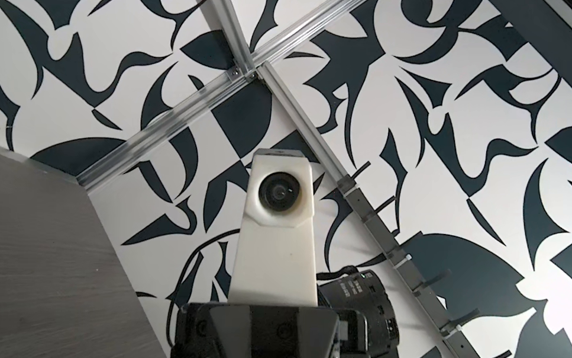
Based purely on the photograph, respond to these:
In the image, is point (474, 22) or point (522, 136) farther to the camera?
point (474, 22)

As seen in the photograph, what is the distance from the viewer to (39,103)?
0.626m

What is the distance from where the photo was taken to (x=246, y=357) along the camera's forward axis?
0.525ft

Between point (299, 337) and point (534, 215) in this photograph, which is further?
point (534, 215)

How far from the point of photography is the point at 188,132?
2.866 feet

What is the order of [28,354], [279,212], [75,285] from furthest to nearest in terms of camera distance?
1. [75,285]
2. [28,354]
3. [279,212]

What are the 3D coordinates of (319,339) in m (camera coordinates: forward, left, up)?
(0.172, -0.015, -0.065)

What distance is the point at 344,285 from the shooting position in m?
0.290

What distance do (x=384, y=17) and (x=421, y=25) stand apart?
82 mm

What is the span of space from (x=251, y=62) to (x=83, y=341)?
22.47 inches

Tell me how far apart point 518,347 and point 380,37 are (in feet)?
2.061

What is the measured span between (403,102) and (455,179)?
180mm

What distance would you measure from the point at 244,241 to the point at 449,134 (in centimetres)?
70.9

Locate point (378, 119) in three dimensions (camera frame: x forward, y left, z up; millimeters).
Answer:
(836, -195, 117)

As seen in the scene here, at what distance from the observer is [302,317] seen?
188 millimetres

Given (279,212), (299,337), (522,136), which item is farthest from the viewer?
(522,136)

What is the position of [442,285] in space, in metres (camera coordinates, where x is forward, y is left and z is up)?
(0.753, -0.293, -0.186)

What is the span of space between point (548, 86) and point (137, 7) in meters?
0.791

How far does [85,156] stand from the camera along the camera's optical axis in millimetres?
803

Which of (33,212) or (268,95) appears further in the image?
(268,95)

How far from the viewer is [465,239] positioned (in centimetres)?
76.6

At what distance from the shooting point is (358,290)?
29.0cm

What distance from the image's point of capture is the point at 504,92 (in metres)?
0.820
